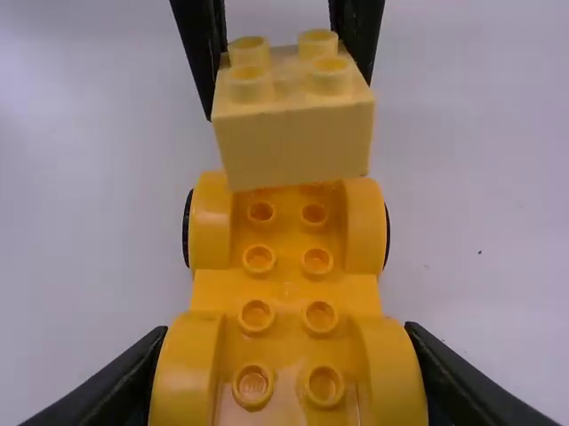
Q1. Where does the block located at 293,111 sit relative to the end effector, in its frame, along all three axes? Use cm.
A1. 0.1 right / 6.1 up / 0.2 forward

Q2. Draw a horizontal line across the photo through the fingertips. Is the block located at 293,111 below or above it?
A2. above

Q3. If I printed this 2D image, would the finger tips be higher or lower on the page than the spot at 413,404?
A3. higher

